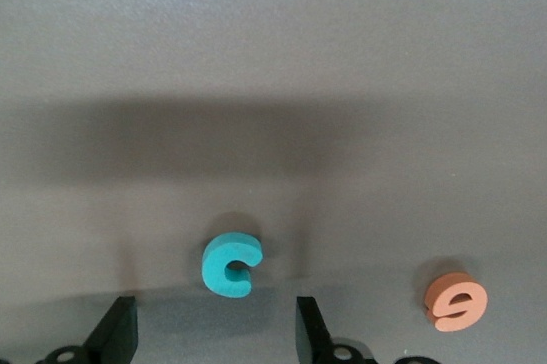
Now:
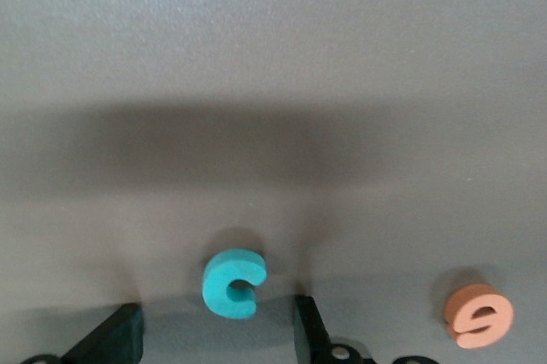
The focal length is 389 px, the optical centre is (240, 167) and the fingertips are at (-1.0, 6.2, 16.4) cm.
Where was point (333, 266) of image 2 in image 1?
[325, 252]
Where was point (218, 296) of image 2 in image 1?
[216, 276]
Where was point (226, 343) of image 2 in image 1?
[221, 320]
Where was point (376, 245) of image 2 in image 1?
[365, 233]
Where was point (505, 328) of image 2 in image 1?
[479, 314]
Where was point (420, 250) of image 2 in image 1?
[405, 239]
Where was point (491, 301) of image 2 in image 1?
[468, 288]
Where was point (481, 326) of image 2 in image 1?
[457, 311]
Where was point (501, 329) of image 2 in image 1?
[475, 314]
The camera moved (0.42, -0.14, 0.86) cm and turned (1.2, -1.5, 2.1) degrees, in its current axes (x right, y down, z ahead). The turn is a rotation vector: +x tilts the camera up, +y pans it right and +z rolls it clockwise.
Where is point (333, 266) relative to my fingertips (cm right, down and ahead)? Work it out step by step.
In image 1: (325, 252)
Lens distortion: small
With the camera's turn undone = (325, 252) rotated by (-1.2, 1.5, -2.1) degrees = (339, 258)
Disparity in y = 258 - 266 = -8 px, too small to triangulate
Estimated depth ≈ 14.7 cm
Right of the camera = (x - centre x) × depth / focal length = (333 - 240) × 14.7 / 389 = 3.5 cm
Down from the camera = (y - centre y) × depth / focal length = (266 - 167) × 14.7 / 389 = 3.7 cm
From the fingertips = (right, down, depth) - fingertips = (3.5, 3.7, 14.7) - (-1.0, 6.2, 16.4) = (4.5, -2.5, -1.7) cm
If I closed now, would that point be between the fingertips? no
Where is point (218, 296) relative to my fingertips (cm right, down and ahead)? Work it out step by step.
In image 1: (216, 276)
Lens distortion: small
With the camera's turn undone = (216, 276) rotated by (-1.2, 1.5, -2.1) degrees = (230, 285)
Disparity in x = 230 - 218 = 12 px
Pixels from centre = 230 - 240 = -10 px
Depth = (focal length × move right - pixels from centre × move ahead) / disparity = (389 × 0.42 - (-10) × 0.86) / 12 = (163.38 - (-8.6)) / 12 = 171.98 / 12 = 14.3 cm
Right of the camera = (x - centre x) × depth / focal length = (218 - 240) × 14.3 / 389 = -0.8 cm
Down from the camera = (y - centre y) × depth / focal length = (296 - 167) × 14.3 / 389 = 4.7 cm
From the fingertips = (right, down, depth) - fingertips = (-0.8, 4.7, 14.3) - (-1.0, 6.2, 16.4) = (0.2, -1.5, -2.1) cm
If I closed now, would that point be between the fingertips? maybe
